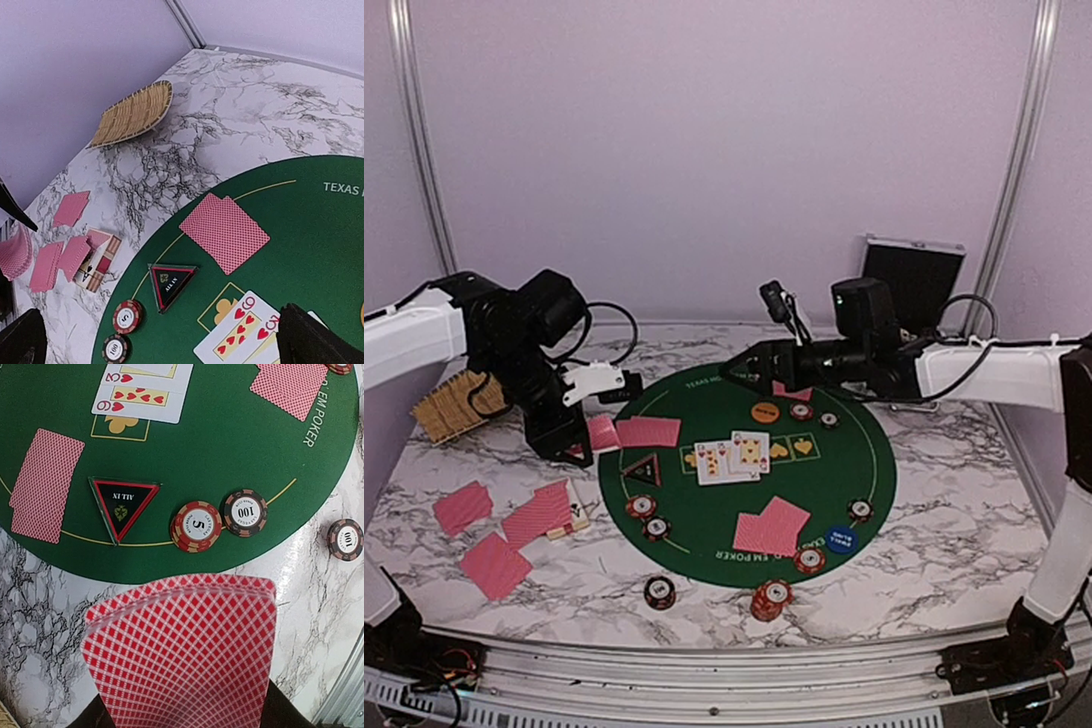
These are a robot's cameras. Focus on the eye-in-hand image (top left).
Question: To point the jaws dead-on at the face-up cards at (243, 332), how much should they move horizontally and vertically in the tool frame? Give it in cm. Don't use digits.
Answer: eight centimetres right / fourteen centimetres down

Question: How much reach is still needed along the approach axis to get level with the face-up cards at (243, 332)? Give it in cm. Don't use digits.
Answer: nine centimetres

